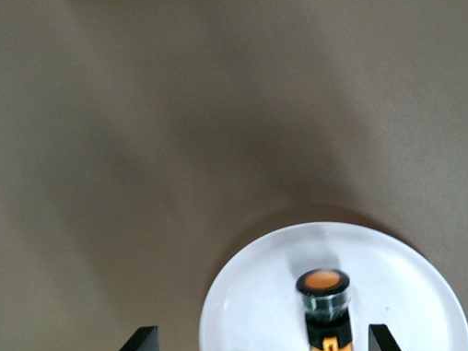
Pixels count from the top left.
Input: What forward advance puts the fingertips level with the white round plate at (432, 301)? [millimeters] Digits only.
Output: 69
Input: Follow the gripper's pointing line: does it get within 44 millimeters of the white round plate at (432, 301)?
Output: no
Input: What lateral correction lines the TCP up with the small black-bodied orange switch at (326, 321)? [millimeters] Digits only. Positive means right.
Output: +36
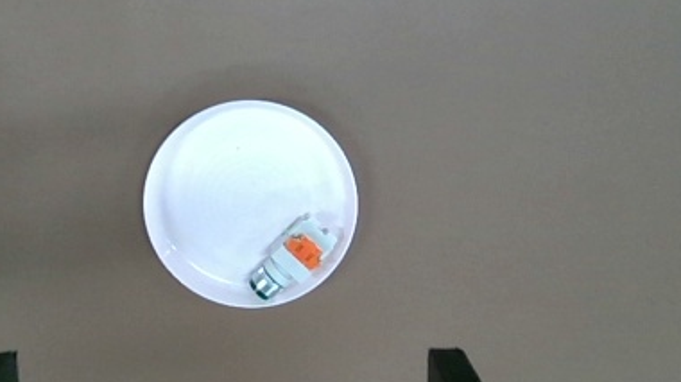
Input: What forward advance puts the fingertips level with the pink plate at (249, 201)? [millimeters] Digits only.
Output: 442
